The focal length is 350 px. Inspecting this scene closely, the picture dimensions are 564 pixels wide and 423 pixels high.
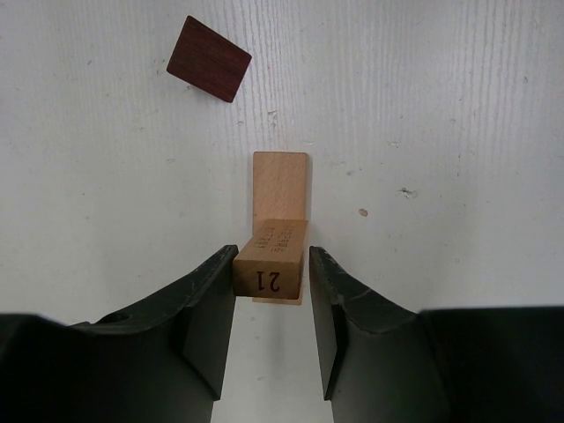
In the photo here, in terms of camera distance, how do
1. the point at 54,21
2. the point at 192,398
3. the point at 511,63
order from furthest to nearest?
the point at 54,21, the point at 511,63, the point at 192,398

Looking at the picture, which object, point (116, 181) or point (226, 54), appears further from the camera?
point (116, 181)

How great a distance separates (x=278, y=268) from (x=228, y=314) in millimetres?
27

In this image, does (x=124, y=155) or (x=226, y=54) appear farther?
(x=124, y=155)

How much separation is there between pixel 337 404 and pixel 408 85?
170 millimetres

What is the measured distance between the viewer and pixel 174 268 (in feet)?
0.73

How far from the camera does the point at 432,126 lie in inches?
7.49

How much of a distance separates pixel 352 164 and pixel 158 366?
16.1cm

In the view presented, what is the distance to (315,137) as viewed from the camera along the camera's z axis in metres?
0.20

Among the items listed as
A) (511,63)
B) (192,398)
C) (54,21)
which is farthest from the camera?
(54,21)

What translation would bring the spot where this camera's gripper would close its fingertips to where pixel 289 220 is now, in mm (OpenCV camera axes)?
(9, -14, 41)

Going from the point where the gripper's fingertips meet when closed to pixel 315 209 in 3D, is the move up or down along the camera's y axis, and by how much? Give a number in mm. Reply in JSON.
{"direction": "up", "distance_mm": 20}

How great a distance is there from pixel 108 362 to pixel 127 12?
8.38 inches

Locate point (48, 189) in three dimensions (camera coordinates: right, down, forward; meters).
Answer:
(-0.155, -0.018, 0.224)

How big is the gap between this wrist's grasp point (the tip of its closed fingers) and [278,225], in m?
0.03

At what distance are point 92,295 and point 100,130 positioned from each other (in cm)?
11.1

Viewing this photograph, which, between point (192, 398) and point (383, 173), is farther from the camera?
point (383, 173)

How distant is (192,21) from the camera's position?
16.9 cm

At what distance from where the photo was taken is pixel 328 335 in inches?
3.28

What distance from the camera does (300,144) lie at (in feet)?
0.66

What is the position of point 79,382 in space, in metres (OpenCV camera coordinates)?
(-0.027, 0.022, 0.045)

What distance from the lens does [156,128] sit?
8.19 inches

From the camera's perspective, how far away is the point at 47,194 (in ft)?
0.74

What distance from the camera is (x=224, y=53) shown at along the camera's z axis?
0.18 meters

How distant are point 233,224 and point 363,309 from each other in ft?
0.47

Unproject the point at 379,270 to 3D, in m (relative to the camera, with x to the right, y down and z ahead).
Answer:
(0.057, 0.033, 0.209)

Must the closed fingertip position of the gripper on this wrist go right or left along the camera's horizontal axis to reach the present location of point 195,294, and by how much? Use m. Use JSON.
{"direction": "left", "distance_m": 0.018}
